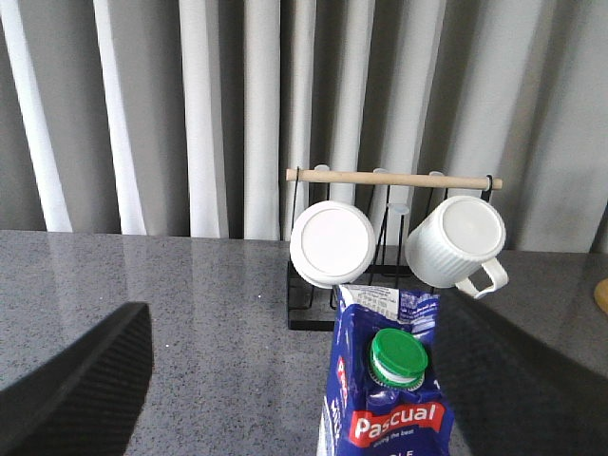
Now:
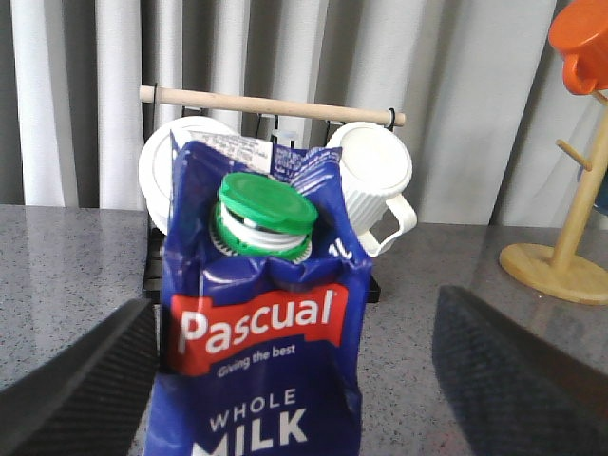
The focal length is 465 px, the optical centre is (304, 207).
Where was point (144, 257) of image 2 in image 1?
[285, 288]
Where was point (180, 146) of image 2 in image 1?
[347, 305]
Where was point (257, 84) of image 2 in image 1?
[370, 138]
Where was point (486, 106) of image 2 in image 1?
[587, 149]
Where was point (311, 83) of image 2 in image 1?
[417, 140]
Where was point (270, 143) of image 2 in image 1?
[397, 290]
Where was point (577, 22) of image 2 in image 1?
out of view
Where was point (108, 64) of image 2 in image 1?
[255, 134]
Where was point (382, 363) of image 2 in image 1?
hidden
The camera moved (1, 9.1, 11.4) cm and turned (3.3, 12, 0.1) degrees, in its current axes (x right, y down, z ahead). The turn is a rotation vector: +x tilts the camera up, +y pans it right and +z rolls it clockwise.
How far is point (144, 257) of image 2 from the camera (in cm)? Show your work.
Match in image 1: (285, 288)
Lens distortion: small
With the camera's turn undone = (285, 288) rotated by (-3.3, -12, -0.1) degrees = (184, 319)
Shift in y = 319 − 257 = 62 px
Pixels from centre = 319 − 207 = 112 px
Depth = (focal length × move down − pixels from centre × move ahead) ÷ shift = (465 × 9.1 − 112 × 11.4) ÷ 62 = (4231.5 − 1276.8) ÷ 62 = 2954.7 ÷ 62 = 47.7 cm
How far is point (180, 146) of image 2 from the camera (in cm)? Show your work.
Match in image 1: (347, 305)
Lens distortion: small
With the camera's turn undone = (347, 305) rotated by (-3.3, -12, -0.1) degrees = (249, 334)
Shift in y = 334 − 146 = 188 px
Pixels from centre = 334 − 207 = 127 px
Depth = (focal length × move down − pixels from centre × move ahead) ÷ shift = (465 × 9.1 − 127 × 11.4) ÷ 188 = (4231.5 − 1447.8) ÷ 188 = 2783.7 ÷ 188 = 14.8 cm
